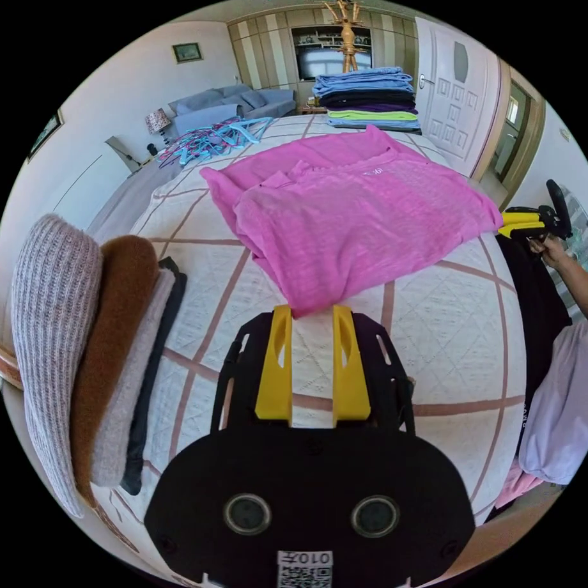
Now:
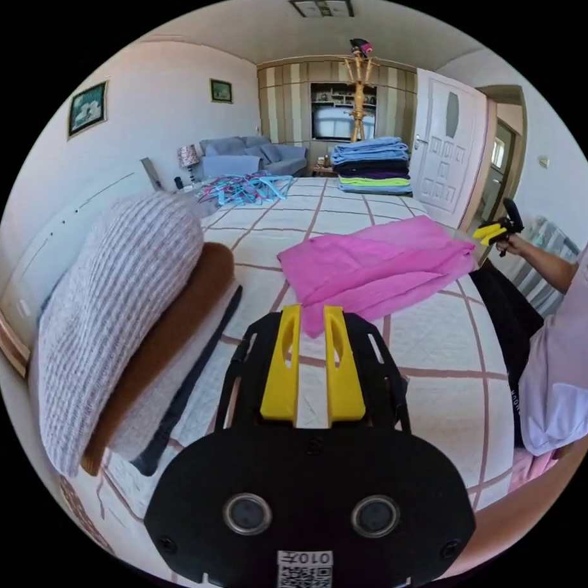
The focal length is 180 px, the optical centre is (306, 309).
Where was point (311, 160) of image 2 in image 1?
[300, 101]
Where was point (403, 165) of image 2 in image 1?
[407, 97]
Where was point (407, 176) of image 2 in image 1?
[413, 110]
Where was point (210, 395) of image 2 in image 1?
[167, 421]
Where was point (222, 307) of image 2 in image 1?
[157, 318]
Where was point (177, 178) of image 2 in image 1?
[149, 145]
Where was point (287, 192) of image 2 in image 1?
[262, 134]
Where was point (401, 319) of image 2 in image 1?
[407, 319]
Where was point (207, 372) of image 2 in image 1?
[160, 395]
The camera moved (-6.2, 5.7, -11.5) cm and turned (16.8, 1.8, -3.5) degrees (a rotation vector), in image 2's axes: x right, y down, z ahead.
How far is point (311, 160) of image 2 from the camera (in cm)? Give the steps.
Match in image 1: (300, 101)
Lens distortion: too large to triangulate
Depth ≈ 291.5 cm
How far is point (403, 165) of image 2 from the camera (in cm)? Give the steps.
Match in image 1: (407, 97)
Lens distortion: too large to triangulate
Depth ≈ 66.3 cm
